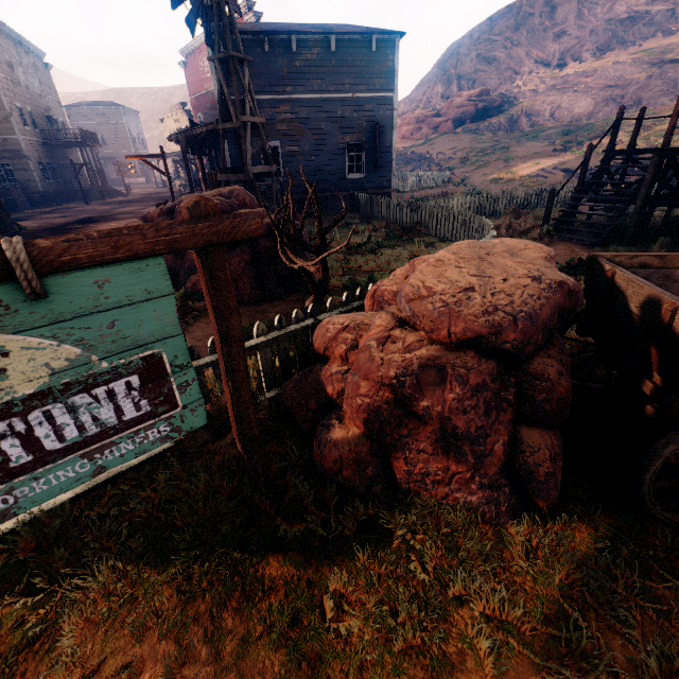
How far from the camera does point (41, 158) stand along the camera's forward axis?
2867cm

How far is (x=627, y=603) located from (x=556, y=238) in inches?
398

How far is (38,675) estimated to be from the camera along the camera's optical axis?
1930mm

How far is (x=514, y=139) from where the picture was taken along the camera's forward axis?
3909 centimetres

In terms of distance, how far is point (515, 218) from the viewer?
14531mm

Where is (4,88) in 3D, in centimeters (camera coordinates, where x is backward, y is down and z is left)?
(-2508, -1853, 2473)

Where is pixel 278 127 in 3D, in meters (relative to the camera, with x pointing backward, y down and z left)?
(-15.39, -9.60, 2.77)

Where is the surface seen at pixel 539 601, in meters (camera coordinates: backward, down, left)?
(-2.17, 1.67, -1.28)

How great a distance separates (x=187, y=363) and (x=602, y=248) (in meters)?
11.1

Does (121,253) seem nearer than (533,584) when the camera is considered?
Yes

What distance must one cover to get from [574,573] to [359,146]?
1792 centimetres

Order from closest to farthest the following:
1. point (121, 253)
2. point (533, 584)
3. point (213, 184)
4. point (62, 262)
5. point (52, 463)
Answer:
point (62, 262) → point (121, 253) → point (52, 463) → point (533, 584) → point (213, 184)

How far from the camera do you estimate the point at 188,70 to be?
3522 centimetres

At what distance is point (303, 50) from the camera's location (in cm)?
1431

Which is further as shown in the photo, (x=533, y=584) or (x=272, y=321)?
(x=272, y=321)

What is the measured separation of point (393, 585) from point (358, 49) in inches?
739

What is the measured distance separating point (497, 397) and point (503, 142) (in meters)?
45.3

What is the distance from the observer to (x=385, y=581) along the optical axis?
2.31 m

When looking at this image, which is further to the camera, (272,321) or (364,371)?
(272,321)

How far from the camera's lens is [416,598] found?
7.26 ft

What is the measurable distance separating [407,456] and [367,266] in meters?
6.60

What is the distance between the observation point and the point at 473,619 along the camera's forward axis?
2.09 meters

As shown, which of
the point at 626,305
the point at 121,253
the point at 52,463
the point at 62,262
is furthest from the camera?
the point at 626,305
